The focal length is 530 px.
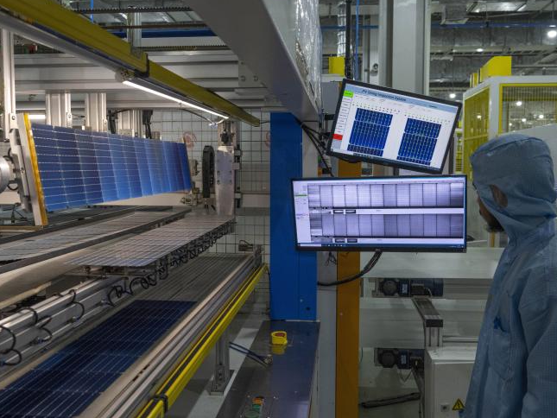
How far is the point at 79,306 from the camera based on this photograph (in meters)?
2.21

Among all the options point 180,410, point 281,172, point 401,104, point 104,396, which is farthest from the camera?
point 180,410

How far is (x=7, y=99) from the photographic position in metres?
2.78

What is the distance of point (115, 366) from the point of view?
211 centimetres

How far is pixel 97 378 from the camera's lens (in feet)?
6.57

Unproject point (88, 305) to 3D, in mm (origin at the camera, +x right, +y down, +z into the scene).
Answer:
(-819, 415, 2304)

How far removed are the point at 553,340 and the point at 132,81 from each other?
86.0 inches

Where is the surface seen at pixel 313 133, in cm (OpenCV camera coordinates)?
(22, -47, 333)

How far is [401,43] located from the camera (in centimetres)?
517

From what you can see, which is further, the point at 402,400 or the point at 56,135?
the point at 402,400

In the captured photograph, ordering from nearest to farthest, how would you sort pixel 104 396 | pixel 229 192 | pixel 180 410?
1. pixel 104 396
2. pixel 180 410
3. pixel 229 192

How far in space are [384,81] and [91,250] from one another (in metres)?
3.62

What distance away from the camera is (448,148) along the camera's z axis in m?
2.90

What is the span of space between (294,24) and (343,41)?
511cm

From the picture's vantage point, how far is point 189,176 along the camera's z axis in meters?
5.90

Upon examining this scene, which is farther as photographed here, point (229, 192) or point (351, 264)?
point (229, 192)

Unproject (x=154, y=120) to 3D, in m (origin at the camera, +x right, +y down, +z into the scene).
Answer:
(-1.71, -1.22, 7.36)

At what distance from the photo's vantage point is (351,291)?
3.47 meters

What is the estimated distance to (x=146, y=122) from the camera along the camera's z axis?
635cm

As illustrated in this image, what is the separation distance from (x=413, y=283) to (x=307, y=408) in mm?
1689

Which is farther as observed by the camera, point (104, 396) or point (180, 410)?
point (180, 410)

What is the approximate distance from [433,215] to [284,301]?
1.22 metres

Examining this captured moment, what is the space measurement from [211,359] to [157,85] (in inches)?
105
